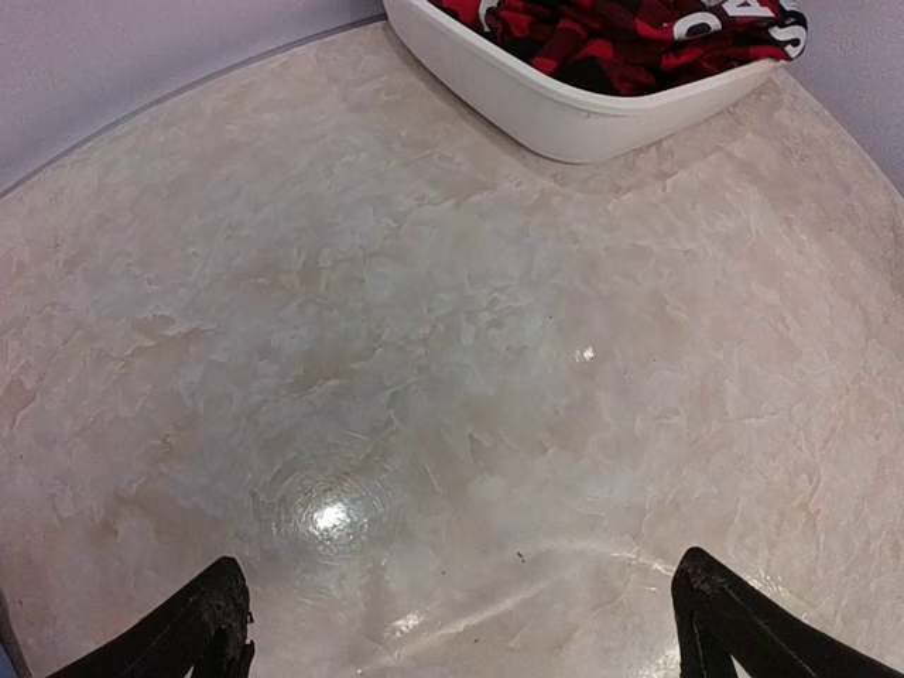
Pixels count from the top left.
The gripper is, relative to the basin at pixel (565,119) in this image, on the left.
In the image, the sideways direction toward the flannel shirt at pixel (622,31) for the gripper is right.
